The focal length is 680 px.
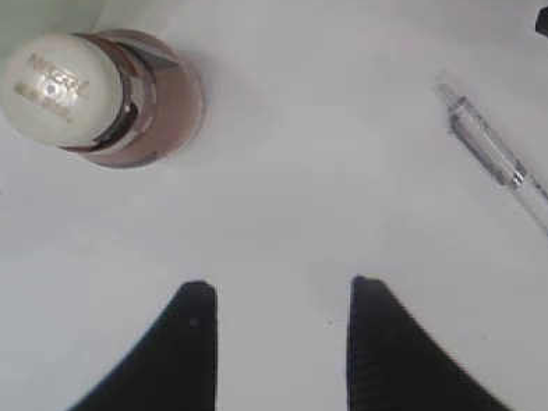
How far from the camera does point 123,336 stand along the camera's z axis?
0.365 m

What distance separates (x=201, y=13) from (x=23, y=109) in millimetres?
176

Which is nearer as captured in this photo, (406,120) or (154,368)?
(154,368)

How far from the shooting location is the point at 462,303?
365mm

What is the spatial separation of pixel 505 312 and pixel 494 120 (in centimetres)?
10.0

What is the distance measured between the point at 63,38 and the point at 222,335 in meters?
0.213

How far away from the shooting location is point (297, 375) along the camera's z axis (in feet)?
1.210

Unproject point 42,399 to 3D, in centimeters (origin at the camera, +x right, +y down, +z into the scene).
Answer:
(-12.1, 10.1, 36.9)

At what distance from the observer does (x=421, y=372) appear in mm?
89

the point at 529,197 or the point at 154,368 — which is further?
the point at 529,197

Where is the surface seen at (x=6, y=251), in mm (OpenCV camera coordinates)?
(-139, 24, 359)

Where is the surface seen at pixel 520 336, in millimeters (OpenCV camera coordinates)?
(128, 68, 368)

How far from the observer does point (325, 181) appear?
35.6 cm

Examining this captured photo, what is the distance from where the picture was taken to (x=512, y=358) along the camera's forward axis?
0.369m

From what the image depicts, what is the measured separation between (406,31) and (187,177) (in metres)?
0.136

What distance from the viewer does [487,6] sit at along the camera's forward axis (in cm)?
34.6

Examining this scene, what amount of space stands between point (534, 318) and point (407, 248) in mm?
75

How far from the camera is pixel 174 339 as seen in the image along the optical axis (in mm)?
97

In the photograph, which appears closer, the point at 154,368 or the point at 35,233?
the point at 154,368

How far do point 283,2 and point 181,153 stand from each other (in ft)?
0.309

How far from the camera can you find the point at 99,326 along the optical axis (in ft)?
1.196
